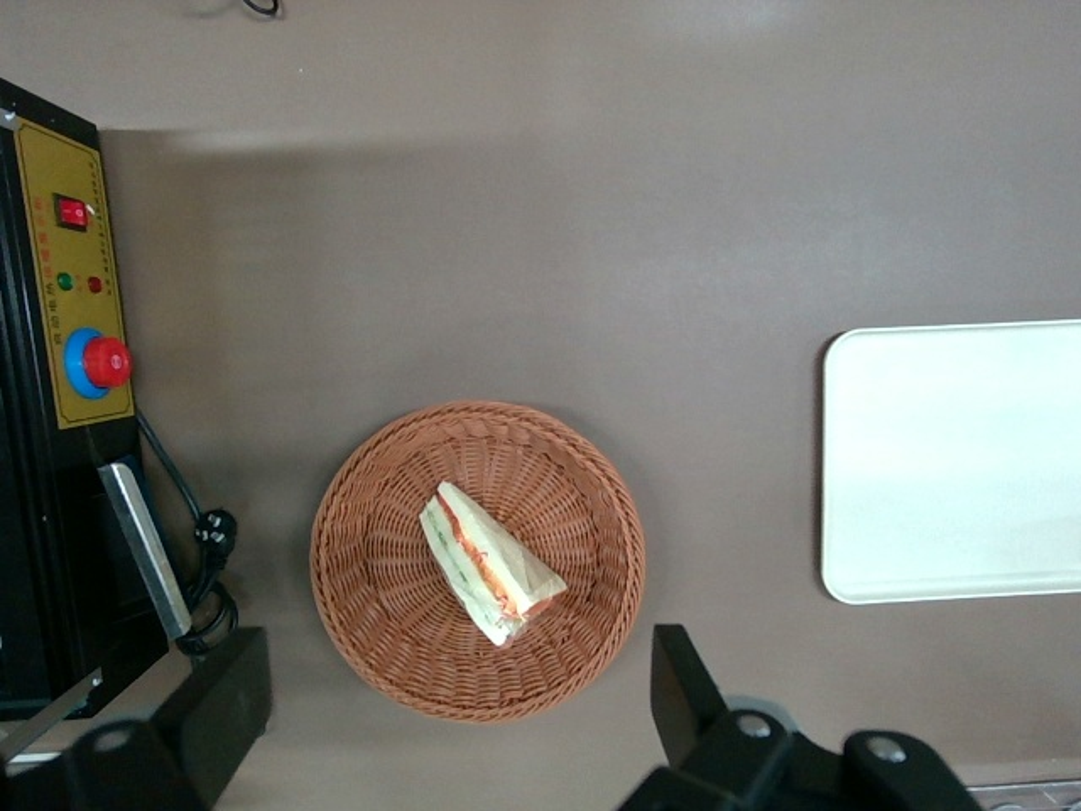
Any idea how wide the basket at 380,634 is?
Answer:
29.3 centimeters
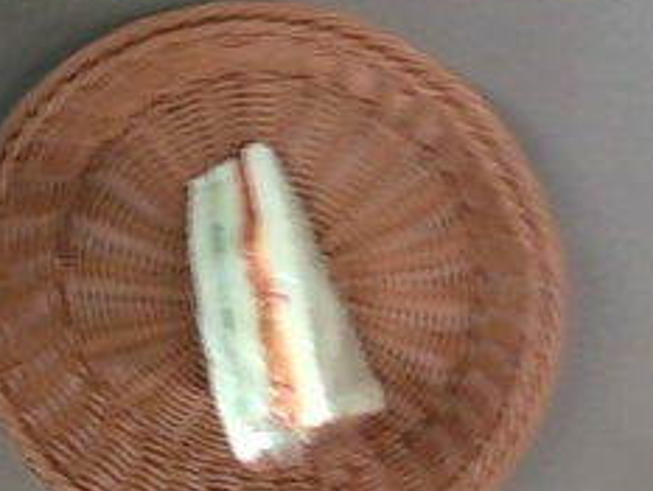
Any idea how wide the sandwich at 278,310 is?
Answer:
6.5 centimeters
